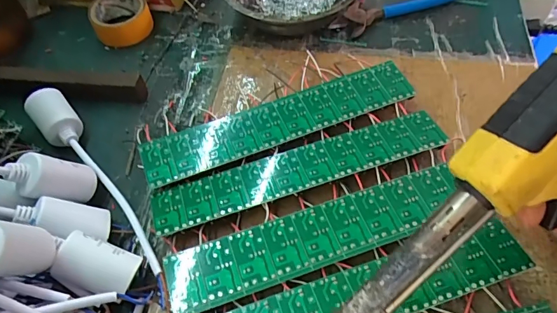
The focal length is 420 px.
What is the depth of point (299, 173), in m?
0.28
